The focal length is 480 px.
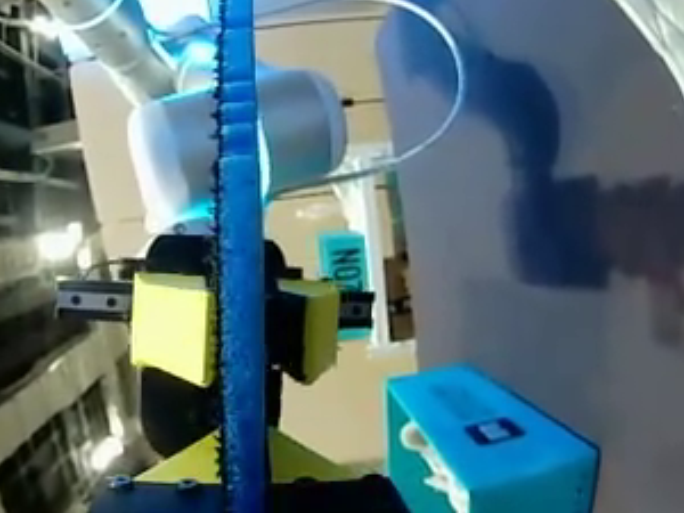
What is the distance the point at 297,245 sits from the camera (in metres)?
2.228

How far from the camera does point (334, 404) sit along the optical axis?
258.6 centimetres

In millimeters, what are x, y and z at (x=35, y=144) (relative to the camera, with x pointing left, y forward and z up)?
(3941, 5237, 1477)

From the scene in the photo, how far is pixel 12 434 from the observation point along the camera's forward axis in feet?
14.419

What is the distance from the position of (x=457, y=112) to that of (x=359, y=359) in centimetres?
202.9

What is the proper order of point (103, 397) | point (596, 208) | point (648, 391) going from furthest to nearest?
point (103, 397) > point (596, 208) > point (648, 391)

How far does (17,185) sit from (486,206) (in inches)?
236.52

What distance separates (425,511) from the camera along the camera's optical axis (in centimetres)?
73.4

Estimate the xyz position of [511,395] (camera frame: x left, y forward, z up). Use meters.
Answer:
(-0.222, 0.574, -0.175)

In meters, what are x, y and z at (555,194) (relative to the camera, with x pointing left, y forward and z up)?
(-0.215, 0.446, 0.059)

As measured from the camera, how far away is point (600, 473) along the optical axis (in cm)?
38.0

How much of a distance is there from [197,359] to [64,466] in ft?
22.938

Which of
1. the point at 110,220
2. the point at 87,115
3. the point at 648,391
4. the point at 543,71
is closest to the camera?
the point at 648,391

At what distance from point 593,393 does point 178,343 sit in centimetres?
41.5

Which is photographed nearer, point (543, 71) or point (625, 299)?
point (625, 299)

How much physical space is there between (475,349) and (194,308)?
647mm

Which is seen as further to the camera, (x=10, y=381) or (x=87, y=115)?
(x=10, y=381)

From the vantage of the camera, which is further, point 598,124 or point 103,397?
point 103,397

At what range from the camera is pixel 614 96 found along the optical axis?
327 mm

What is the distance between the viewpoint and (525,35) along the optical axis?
0.434 meters

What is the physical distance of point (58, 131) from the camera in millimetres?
5494

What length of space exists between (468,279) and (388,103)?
18.47 inches

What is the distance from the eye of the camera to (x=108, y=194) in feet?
6.812
